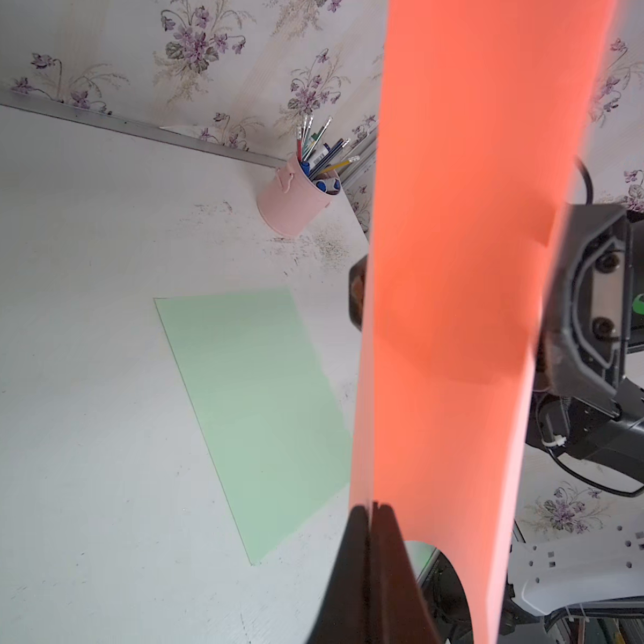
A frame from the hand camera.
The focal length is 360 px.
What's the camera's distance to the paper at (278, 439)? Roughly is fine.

Approximately 0.46 m

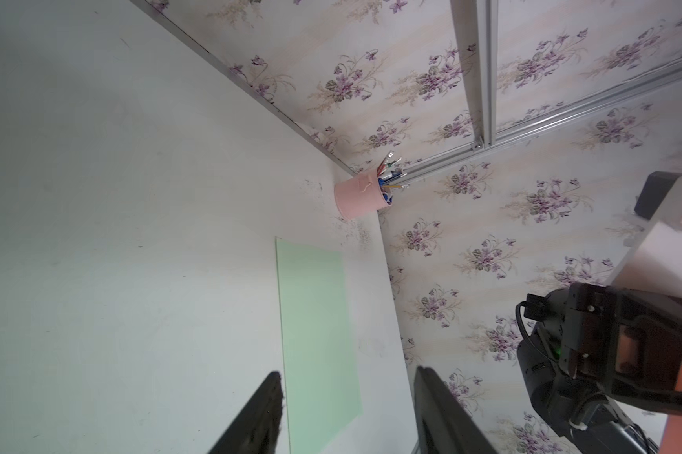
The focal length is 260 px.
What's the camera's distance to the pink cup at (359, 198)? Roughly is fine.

Approximately 0.62 m

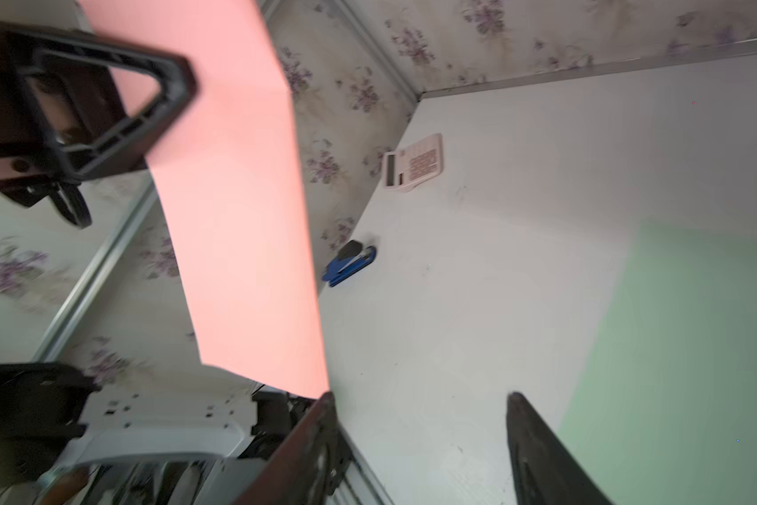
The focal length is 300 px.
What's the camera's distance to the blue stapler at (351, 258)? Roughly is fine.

Approximately 0.67 m

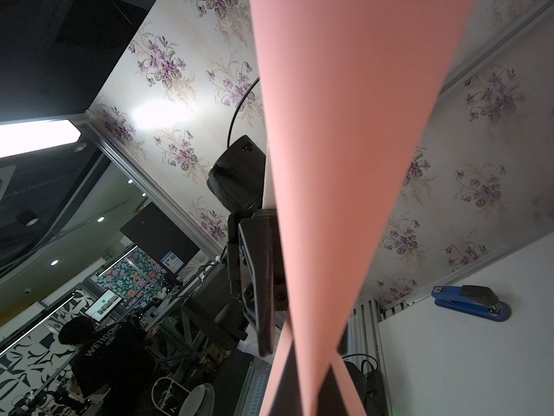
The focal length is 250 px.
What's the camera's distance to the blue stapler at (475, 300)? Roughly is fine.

Approximately 0.52 m

